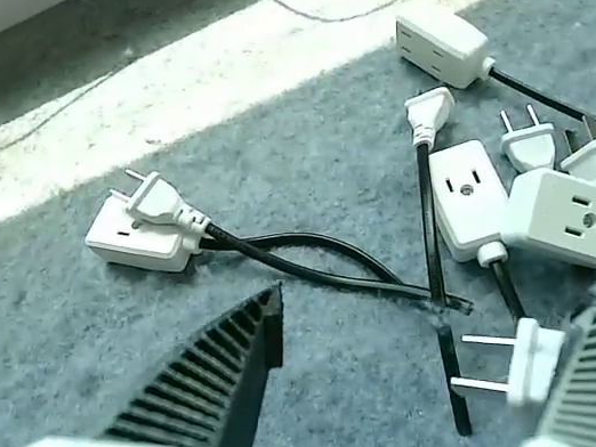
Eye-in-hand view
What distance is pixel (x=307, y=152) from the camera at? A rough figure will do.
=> 27 cm
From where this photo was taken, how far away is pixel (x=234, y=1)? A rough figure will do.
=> 34 cm
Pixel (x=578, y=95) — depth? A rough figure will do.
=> 23 cm
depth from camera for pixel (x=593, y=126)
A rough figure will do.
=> 21 cm
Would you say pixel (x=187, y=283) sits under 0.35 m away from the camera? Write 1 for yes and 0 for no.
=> 1
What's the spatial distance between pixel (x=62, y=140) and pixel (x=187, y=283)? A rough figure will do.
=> 15 cm
